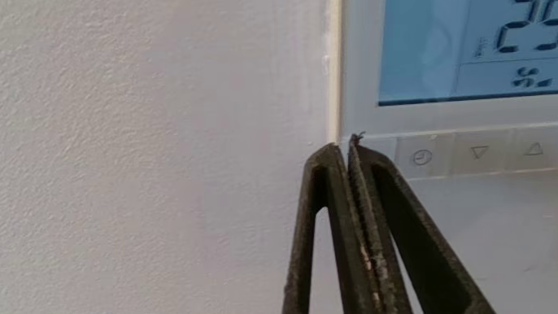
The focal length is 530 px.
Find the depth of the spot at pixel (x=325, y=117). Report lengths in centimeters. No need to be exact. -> 16 centimeters
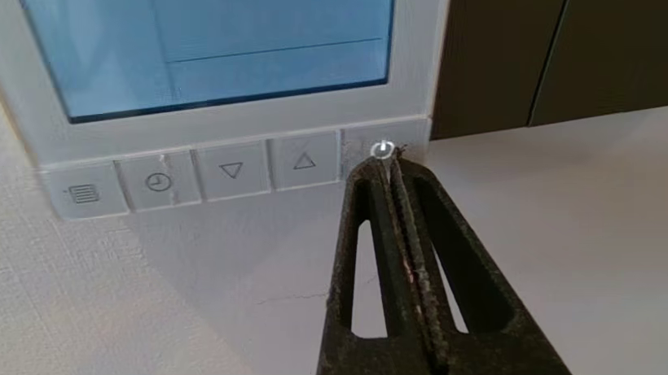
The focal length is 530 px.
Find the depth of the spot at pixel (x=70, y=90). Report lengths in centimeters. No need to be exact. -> 10 centimeters
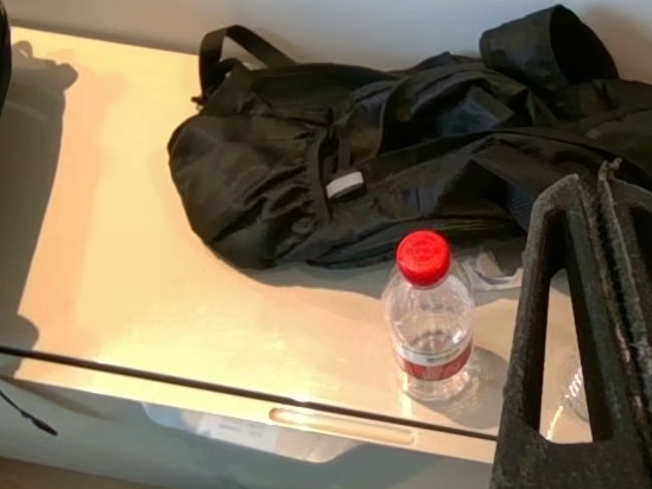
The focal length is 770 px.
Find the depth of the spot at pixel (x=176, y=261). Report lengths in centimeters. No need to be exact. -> 72 centimeters
